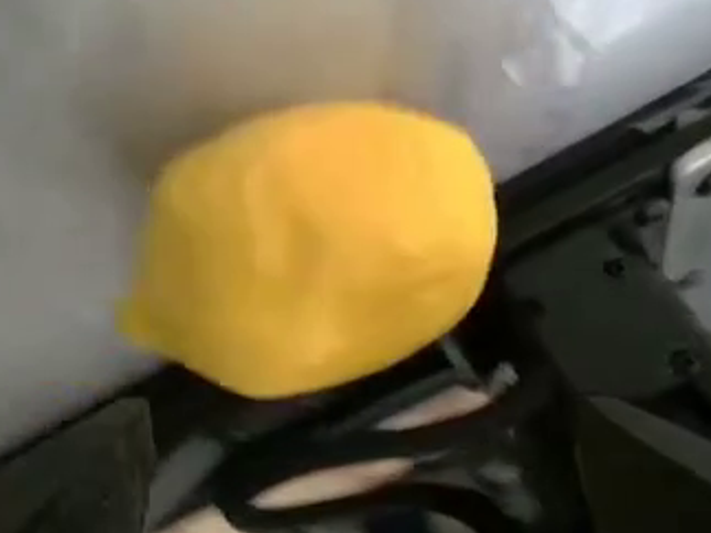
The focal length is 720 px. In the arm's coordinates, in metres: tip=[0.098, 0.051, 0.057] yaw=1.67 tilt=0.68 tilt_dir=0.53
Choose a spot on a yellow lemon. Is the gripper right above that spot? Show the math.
Yellow lemon: pixel (313, 241)
Where the gripper would land: (313, 309)
Error right in the picture ≈ 0.002 m
Error up in the picture ≈ 0.010 m
Picture right, in the arm's axes = (cos(yaw), sin(yaw)) = (cos(1.67), sin(1.67)) = (-0.099, 0.995)
Picture up, in the arm's axes = (-sin(yaw), cos(yaw)) = (-0.995, -0.099)
Move = error right * picture right + error up * picture up = 0.002 * (-0.099, 0.995) + 0.010 * (-0.995, -0.099) = (-0.010, 0.001) m
Target = tip + move = (0.098, 0.051) + (-0.010, 0.001) = (0.088, 0.052) m
Length of the move = sqrt((-0.010)^2 + 0.001^2) = 0.010 m
Lined up (within 0.02 m)? 0.010 < 0.02, so yes
